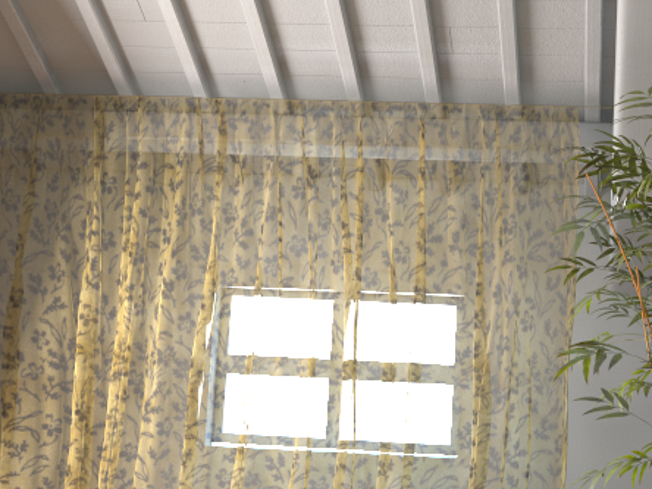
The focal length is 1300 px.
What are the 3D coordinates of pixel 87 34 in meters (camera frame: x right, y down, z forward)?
(-1.25, -1.11, 7.04)

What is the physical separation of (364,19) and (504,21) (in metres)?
0.72

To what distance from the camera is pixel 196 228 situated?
16.0 metres

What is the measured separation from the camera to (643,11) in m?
5.40

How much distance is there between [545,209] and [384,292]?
210cm

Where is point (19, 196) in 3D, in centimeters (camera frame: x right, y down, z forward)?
(-388, -63, 1728)

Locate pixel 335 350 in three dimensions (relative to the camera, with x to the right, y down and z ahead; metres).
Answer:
(0.11, 1.16, 14.38)

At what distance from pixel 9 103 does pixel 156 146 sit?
2354 millimetres

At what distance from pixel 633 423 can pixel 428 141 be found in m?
7.40

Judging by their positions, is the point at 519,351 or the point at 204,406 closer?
the point at 519,351

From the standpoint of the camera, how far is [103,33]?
22.7 feet

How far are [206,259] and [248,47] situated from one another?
9.15 meters

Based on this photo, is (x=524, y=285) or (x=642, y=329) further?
(x=524, y=285)

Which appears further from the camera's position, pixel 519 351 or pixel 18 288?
pixel 18 288

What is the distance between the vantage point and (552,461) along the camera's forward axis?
1322 centimetres

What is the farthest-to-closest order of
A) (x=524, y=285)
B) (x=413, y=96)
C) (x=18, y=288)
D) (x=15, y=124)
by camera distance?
1. (x=18, y=288)
2. (x=15, y=124)
3. (x=524, y=285)
4. (x=413, y=96)

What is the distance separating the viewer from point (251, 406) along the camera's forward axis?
49.6ft

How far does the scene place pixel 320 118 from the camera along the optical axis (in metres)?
15.1

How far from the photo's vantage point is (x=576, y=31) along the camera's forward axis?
6410 millimetres

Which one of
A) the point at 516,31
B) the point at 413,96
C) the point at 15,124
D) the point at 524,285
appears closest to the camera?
the point at 516,31

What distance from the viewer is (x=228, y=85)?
23.7 feet

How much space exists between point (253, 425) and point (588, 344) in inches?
392

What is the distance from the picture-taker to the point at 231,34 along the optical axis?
22.5ft
